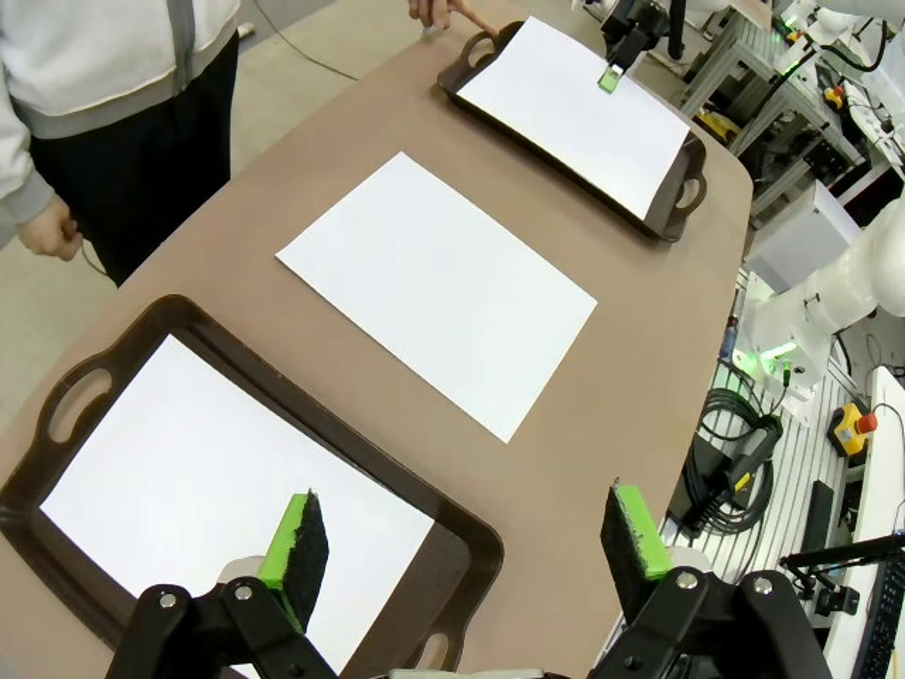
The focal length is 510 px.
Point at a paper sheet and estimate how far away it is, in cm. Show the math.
Location: (457, 297)
Endpoints: (338, 202), (552, 374)
Size in the image = sqrt((552 - 338)^2 + (374 - 202)^2) = 275 px
True size ≈ 29.5 cm
Distance = focal length * true size / size in the image = 510 * 29.5 / 275 = 54.7 cm
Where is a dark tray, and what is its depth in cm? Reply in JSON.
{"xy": [439, 594], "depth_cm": 40.9}
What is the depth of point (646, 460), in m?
0.522
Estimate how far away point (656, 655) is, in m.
0.072
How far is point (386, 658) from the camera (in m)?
0.375
